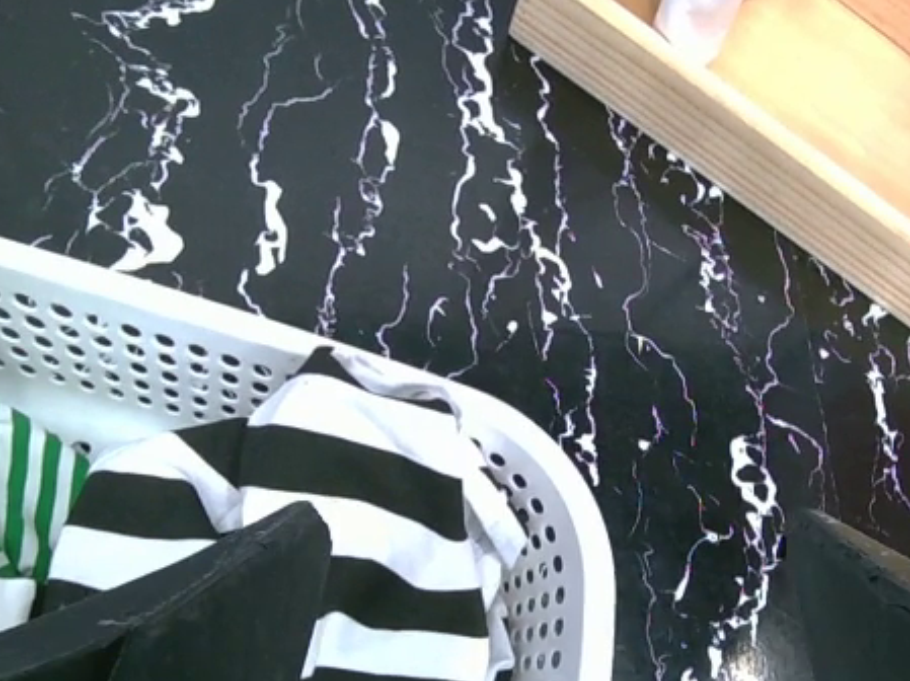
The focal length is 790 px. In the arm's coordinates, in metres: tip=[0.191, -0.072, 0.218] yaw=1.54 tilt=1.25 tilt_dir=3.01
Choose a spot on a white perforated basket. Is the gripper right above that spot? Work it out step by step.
White perforated basket: at (110, 357)
Where the gripper would land: (446, 605)
Error right in the image ≈ -0.127 m
Error up in the image ≈ 0.090 m
Image right, in the arm's axes = (cos(yaw), sin(yaw)) = (cos(1.54), sin(1.54)) = (0.031, 1.000)
Image up, in the arm's axes = (-sin(yaw), cos(yaw)) = (-1.000, 0.031)
Move = error right · image right + error up · image up = -0.127 · (0.031, 1.000) + 0.090 · (-1.000, 0.031) = (-0.094, -0.124) m
Goal = tip + move = (0.191, -0.072) + (-0.094, -0.124) = (0.097, -0.196) m
Length of the move = √((-0.094)² + (-0.124)²) = 0.156 m
Lined up (within 0.02 m)? 0.156 ≥ 0.02, so no
